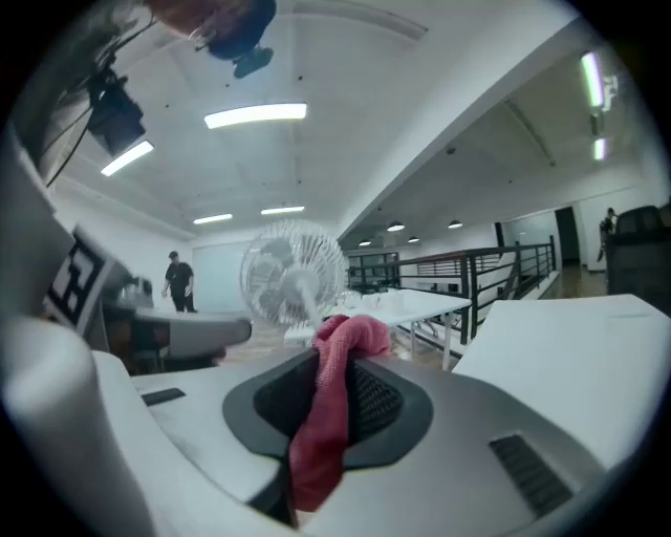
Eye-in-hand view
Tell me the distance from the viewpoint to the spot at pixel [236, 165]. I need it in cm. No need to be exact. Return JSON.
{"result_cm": 290}
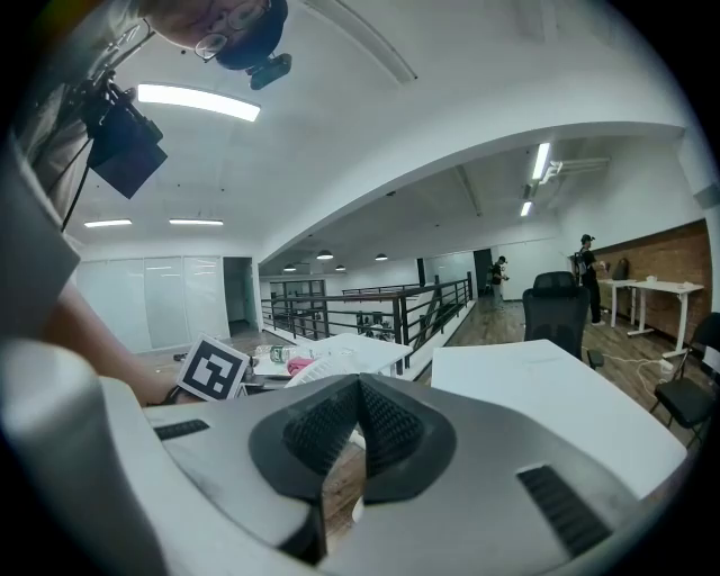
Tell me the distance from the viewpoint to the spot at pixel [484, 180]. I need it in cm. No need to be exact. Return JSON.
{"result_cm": 311}
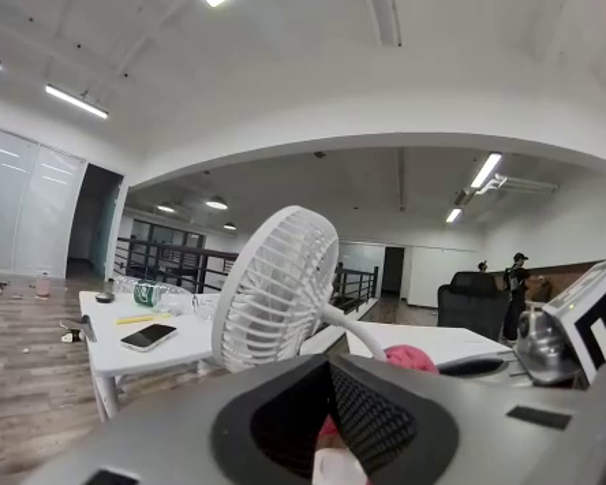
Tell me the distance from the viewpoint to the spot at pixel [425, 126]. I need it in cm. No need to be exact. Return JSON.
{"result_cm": 135}
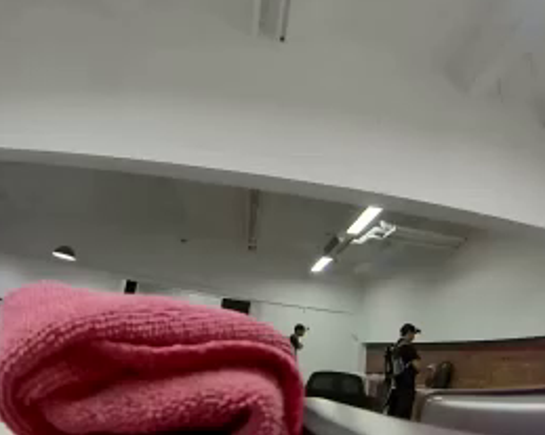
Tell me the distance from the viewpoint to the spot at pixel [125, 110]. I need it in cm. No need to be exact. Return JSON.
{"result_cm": 197}
